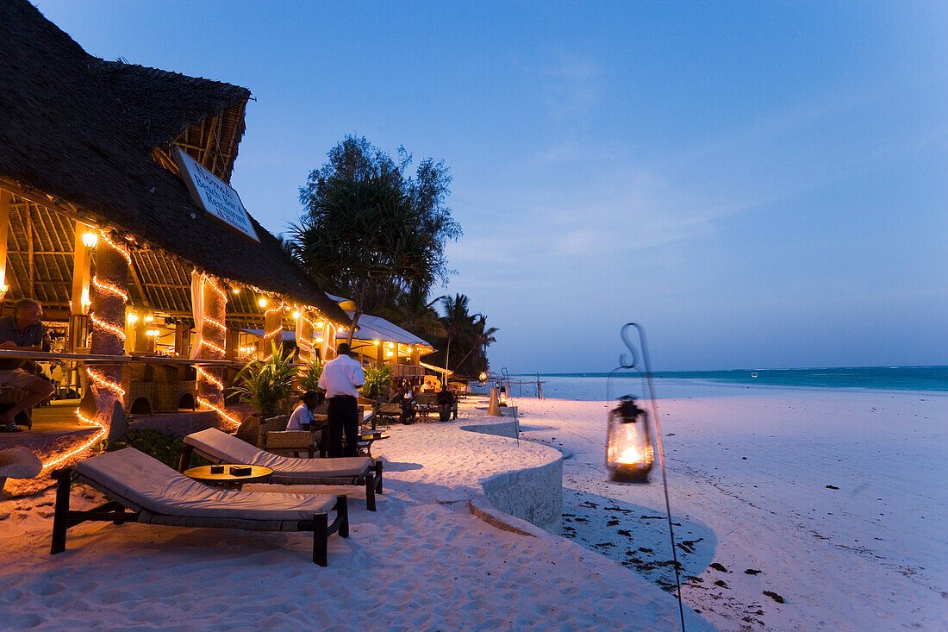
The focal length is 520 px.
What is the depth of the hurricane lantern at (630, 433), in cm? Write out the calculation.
Edges: (631, 395), (626, 482)
True size ≈ 39.8 cm
Apparent size = √((631 - 626)² + (482 - 395)²) = 87 px
Depth = focal length × true size / apparent size = 520 × 39.8 / 87 = 237.9 cm
